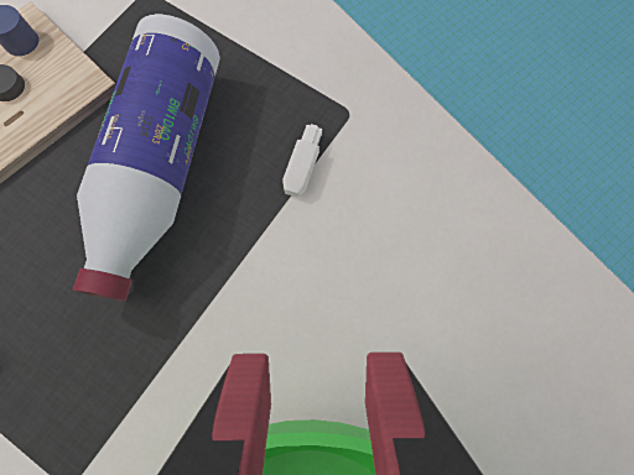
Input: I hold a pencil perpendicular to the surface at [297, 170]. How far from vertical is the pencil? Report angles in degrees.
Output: 0
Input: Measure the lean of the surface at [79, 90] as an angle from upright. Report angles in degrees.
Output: 90
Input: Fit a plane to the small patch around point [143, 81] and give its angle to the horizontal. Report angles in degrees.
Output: 1
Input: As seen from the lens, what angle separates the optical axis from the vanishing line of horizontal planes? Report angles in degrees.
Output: 74
